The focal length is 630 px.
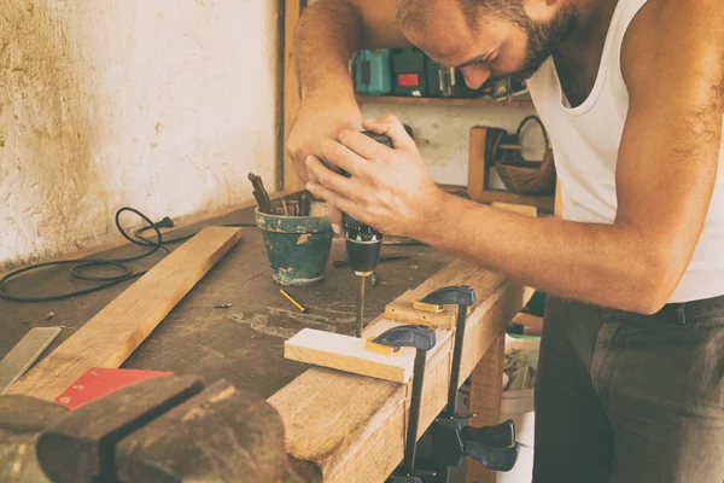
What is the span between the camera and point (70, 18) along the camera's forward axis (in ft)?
5.21

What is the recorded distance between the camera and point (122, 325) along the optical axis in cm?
107

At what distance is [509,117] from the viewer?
10.1 ft

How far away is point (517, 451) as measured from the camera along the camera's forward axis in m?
0.99

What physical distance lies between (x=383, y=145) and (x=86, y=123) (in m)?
1.06

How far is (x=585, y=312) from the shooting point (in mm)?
1330

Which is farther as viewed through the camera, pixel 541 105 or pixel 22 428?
pixel 541 105

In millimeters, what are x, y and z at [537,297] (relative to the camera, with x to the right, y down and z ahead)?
(752, 240, 2695)

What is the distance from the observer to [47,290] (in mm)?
1379

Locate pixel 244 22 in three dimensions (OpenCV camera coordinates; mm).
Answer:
(-441, -820, 2357)

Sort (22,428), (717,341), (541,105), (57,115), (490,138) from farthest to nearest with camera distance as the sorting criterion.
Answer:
(490,138), (57,115), (541,105), (717,341), (22,428)

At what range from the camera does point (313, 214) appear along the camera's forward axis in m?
1.75

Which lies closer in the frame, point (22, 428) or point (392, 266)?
point (22, 428)

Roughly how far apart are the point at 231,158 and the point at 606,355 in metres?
1.57

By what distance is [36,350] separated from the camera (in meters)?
1.03

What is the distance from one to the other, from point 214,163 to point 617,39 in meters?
1.57

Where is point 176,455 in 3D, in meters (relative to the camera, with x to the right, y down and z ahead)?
(-0.11, 0.13, 0.38)

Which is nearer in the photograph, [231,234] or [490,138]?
[231,234]

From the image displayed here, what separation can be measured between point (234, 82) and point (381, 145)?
5.04ft

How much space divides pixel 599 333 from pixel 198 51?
1.56 metres

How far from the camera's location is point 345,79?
1273mm

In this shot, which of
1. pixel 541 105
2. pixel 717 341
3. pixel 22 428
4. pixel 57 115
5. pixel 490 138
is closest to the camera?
pixel 22 428

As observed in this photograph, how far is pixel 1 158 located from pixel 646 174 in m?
1.35
